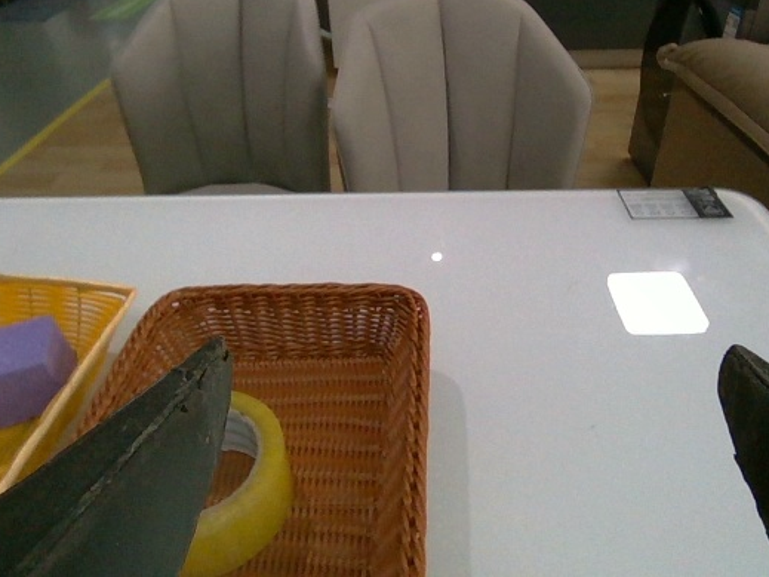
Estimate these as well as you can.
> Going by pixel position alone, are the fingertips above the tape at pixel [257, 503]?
yes
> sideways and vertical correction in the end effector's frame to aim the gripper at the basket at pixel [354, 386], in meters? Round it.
left by 0.07 / down by 0.30
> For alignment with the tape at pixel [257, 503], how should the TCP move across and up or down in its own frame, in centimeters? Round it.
left by 11 / down by 25
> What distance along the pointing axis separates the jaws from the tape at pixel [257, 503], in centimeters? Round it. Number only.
15
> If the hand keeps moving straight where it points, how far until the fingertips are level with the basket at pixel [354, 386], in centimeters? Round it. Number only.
29
